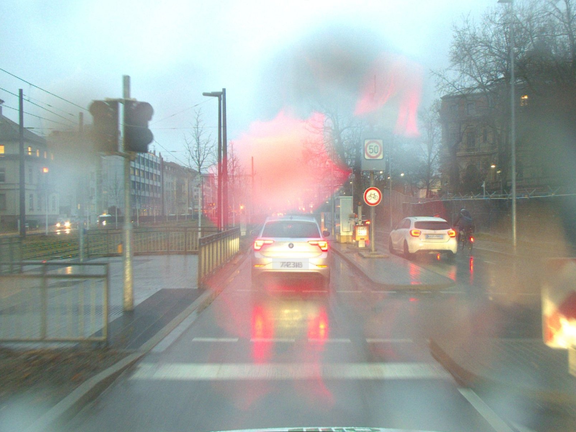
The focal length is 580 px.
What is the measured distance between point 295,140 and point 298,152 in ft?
1.29

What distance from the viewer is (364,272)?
18991 mm

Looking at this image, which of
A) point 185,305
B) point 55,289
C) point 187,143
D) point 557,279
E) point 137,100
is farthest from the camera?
point 187,143

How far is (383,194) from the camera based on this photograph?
19.1 m

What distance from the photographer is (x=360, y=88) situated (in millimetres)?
18686

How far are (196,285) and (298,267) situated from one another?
84.7 inches

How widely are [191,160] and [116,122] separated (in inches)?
635

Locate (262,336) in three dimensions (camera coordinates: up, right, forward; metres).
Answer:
(-2.24, -0.49, 11.43)

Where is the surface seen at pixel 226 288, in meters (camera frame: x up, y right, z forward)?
(-1.37, -1.22, 11.59)

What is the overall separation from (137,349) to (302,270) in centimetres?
540

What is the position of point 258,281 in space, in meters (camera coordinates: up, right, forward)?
(-1.23, -0.58, 11.46)

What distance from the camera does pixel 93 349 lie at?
20.7ft

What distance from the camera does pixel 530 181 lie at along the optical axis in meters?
5.27

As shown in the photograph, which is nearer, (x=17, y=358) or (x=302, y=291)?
(x=17, y=358)

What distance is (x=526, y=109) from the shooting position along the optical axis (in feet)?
17.2

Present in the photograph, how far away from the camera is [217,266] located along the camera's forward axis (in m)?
14.3

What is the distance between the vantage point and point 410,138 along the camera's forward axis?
18741 mm

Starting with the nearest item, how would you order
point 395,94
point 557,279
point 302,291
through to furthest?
point 557,279
point 302,291
point 395,94

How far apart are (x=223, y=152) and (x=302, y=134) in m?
15.9

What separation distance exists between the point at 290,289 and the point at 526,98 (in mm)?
7110

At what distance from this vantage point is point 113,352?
640cm

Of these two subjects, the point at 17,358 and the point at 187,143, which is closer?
the point at 17,358

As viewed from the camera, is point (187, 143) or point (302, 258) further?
point (187, 143)
